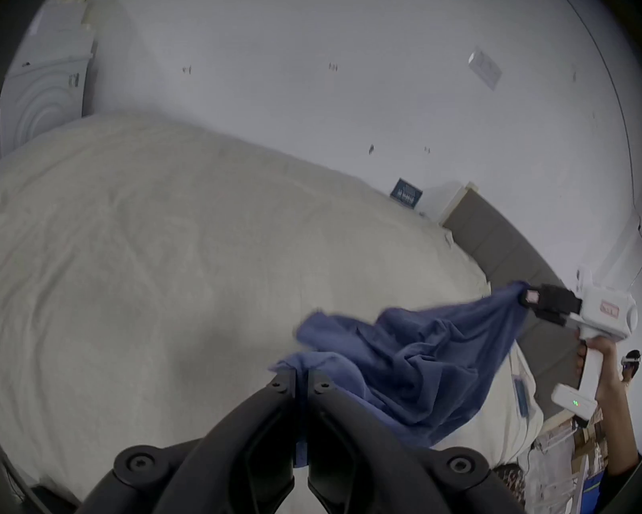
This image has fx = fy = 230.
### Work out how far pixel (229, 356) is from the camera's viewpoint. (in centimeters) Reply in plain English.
In this image, the depth of pixel (229, 356) is roughly 24.1 centimeters.

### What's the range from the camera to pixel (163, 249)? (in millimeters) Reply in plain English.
The estimated depth of pixel (163, 249) from the camera is 298 millimeters.

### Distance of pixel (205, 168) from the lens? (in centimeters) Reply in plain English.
Seen from the camera, pixel (205, 168) lies at a depth of 52.9 centimeters.

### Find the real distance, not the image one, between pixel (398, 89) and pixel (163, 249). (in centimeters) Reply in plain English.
The 3D distance between pixel (398, 89) and pixel (163, 249) comes to 113.7 centimeters.

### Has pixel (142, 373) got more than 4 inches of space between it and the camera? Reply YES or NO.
YES.

